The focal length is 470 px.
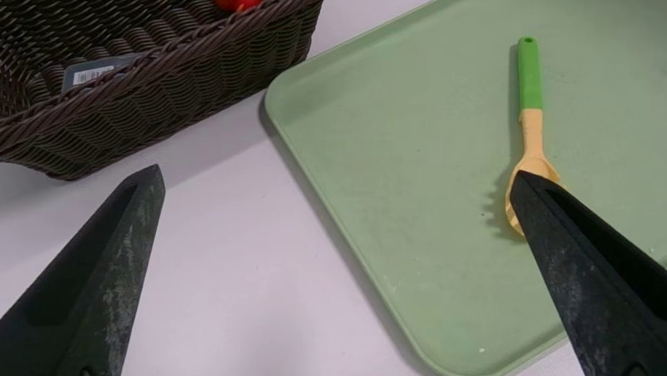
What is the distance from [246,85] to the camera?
1.212ft

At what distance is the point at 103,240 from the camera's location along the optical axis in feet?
0.290

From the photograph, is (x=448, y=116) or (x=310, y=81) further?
(x=310, y=81)

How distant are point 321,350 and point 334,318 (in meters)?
0.020

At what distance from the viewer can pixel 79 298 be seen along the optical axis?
74 millimetres

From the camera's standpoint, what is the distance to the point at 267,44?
0.333 m

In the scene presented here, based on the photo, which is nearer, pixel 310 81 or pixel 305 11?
pixel 305 11

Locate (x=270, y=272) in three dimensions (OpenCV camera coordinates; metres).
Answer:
(-0.042, 0.056, 0.307)

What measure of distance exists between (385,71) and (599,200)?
0.180m

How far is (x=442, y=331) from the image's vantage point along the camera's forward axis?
277 millimetres

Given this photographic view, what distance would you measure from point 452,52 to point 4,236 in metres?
0.382

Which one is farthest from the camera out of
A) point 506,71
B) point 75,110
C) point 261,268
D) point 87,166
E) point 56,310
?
point 506,71

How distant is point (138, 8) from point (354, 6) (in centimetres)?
19.9

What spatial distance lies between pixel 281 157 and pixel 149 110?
4.00 inches

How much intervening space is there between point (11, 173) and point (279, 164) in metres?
0.230

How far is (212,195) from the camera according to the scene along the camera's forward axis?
342 mm

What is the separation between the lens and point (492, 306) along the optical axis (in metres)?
0.282

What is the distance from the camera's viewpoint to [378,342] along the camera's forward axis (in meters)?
0.279

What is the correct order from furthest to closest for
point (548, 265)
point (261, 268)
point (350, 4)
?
1. point (350, 4)
2. point (261, 268)
3. point (548, 265)

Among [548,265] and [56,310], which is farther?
[548,265]

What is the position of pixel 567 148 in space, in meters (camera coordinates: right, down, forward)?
(0.160, -0.027, 0.333)

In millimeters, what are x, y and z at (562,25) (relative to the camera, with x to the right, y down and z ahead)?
(185, -131, 393)

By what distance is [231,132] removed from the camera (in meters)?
0.370
